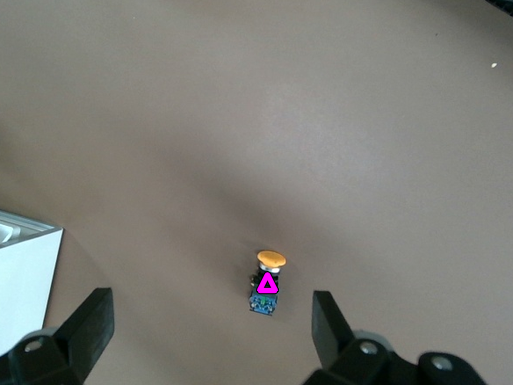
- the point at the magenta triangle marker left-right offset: 52 mm right
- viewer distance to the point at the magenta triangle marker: 457 mm
